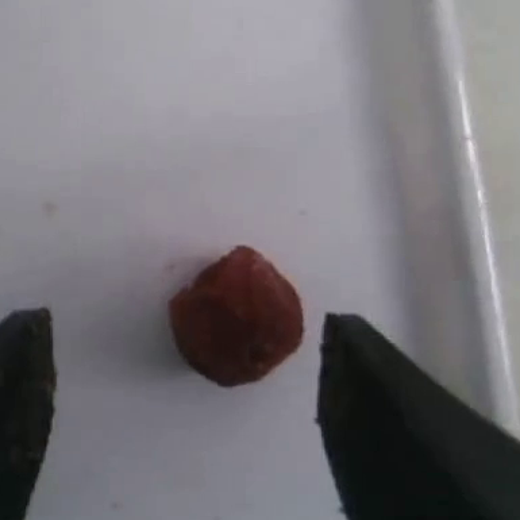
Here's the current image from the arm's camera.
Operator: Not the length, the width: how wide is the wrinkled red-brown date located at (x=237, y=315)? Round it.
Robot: 0.03 metres
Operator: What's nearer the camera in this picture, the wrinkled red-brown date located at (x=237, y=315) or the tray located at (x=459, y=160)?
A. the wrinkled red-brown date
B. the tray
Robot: A
